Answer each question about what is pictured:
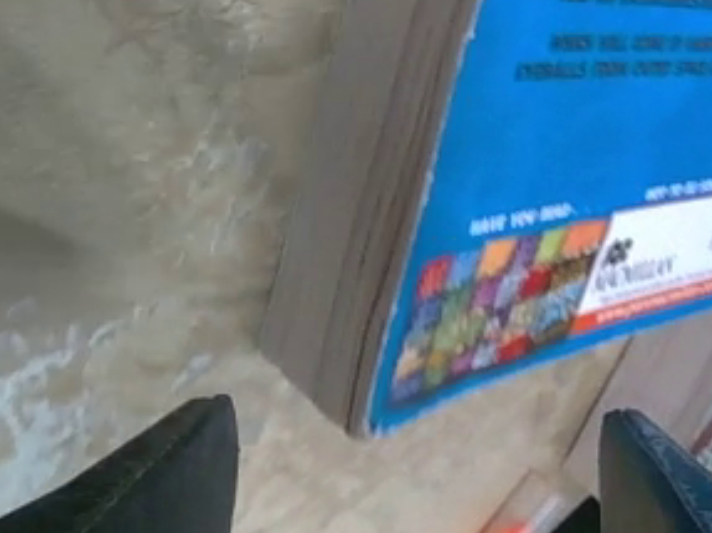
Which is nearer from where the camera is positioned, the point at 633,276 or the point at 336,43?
the point at 336,43

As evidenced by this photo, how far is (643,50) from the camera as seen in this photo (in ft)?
0.574

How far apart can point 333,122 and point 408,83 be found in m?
0.017

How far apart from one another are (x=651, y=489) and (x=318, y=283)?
8.1 centimetres

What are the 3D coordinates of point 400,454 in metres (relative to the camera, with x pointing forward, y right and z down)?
(0.241, 0.011, 0.042)

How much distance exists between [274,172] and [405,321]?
0.103 feet

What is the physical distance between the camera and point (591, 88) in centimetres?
17.1

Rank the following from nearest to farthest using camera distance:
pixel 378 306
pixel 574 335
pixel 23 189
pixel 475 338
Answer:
pixel 23 189
pixel 378 306
pixel 475 338
pixel 574 335

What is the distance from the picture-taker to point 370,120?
15.9 centimetres

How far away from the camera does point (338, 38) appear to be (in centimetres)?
16.2

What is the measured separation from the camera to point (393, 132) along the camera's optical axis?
15.7cm

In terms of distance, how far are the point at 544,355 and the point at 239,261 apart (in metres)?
0.069

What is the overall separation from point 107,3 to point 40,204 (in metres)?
0.029

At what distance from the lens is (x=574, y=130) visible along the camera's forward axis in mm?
175

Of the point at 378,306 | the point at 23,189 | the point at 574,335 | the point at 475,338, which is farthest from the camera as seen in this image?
the point at 574,335

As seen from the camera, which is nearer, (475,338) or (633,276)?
(475,338)

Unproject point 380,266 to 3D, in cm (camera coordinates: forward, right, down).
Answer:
(16.5, 0.4, 0.0)

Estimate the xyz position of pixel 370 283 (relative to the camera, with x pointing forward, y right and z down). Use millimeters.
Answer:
(168, 3, 3)

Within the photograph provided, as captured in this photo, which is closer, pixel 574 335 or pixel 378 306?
pixel 378 306

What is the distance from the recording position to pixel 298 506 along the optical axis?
0.227m

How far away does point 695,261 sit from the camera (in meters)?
0.232

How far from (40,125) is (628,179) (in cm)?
10.6

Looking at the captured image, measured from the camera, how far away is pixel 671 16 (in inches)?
6.86
